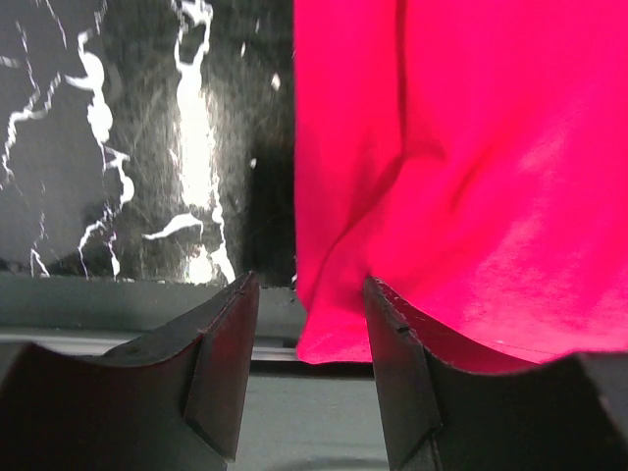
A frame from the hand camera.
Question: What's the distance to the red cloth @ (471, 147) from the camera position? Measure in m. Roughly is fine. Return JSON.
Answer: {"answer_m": 0.14}

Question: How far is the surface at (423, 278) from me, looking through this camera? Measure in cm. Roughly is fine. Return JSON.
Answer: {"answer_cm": 15}

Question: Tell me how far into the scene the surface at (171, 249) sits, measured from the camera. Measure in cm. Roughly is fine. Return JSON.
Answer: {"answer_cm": 15}

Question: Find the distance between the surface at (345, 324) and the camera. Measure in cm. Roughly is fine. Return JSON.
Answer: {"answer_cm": 15}

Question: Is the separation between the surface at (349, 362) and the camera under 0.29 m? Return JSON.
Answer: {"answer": true}

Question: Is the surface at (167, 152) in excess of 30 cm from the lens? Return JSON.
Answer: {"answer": false}

